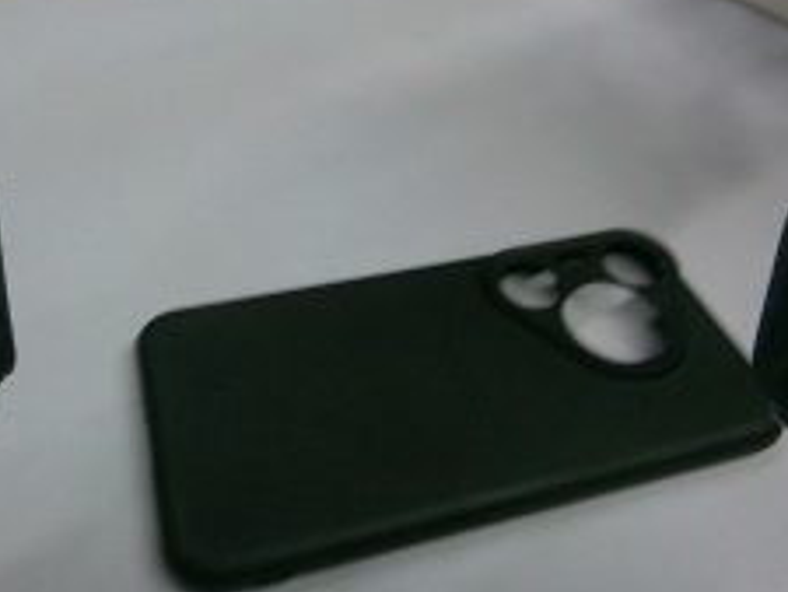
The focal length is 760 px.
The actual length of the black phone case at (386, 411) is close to 0.160 m.
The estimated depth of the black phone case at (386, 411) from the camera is 0.194 m.
